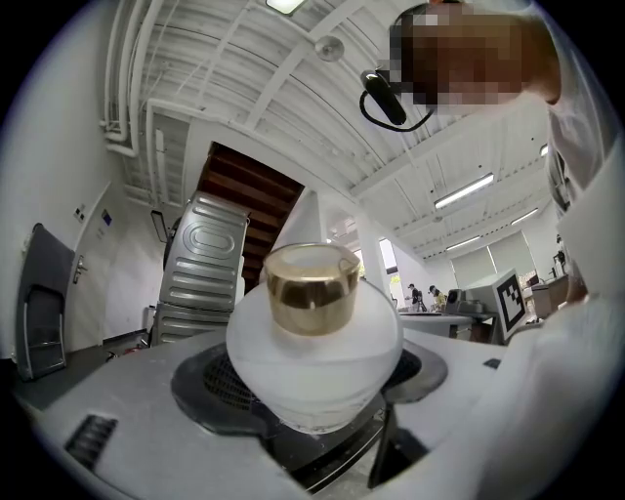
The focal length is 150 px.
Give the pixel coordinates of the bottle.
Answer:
(315, 376)

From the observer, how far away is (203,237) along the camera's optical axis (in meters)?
0.878

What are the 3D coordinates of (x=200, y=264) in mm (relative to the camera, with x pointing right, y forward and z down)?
(-732, 818, 90)

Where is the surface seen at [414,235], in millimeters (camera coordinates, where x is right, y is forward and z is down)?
(2961, 3829, -428)

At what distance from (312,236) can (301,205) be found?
662 mm

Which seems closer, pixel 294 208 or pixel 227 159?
pixel 227 159

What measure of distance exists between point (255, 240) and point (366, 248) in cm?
172.2

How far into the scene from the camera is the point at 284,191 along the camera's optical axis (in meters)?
1.971

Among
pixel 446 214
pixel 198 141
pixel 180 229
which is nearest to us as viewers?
pixel 180 229

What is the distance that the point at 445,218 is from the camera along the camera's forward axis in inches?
117.97

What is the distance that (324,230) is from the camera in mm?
1770

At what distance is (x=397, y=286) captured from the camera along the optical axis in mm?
5789

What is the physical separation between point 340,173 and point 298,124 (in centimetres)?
90.0

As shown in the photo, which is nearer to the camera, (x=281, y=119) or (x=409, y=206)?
(x=281, y=119)

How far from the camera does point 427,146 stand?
4.374 ft

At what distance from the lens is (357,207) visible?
2288 mm

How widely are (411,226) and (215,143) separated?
4079mm

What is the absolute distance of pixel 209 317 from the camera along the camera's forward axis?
2.449ft
